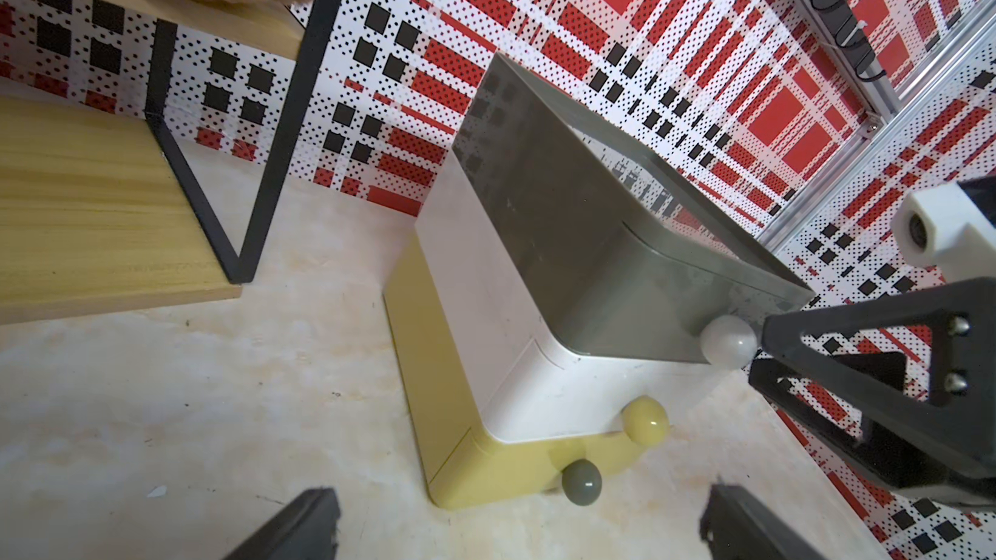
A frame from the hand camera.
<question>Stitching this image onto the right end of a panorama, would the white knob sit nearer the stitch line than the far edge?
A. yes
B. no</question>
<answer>B.</answer>
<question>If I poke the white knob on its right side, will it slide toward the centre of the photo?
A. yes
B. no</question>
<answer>A.</answer>
